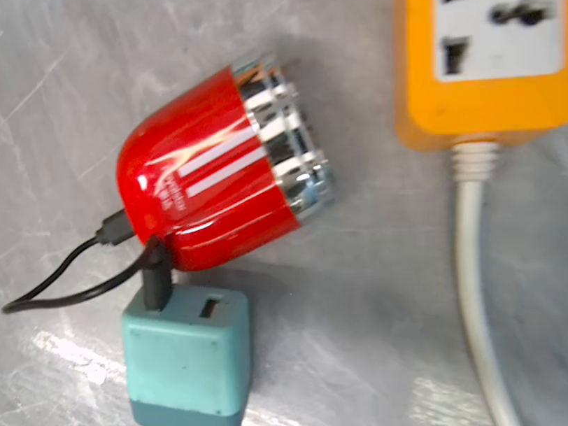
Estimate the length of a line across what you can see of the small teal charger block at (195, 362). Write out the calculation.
Actual size ≈ 4.3 cm
Edges: (125, 362), (250, 362)
Size in pixels = 250 - 125 = 125 px
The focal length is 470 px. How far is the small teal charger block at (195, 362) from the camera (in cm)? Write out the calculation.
Depth = focal length * actual size / size in pixels = 470 * 4.3 / 125 = 16.2 cm
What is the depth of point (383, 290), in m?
0.18
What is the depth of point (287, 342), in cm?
18.4
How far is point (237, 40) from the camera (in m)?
0.18
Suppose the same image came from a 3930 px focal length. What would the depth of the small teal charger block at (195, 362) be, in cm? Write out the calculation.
Depth = focal length * actual size / size in pixels = 3930 * 4.3 / 125 = 135.2 cm
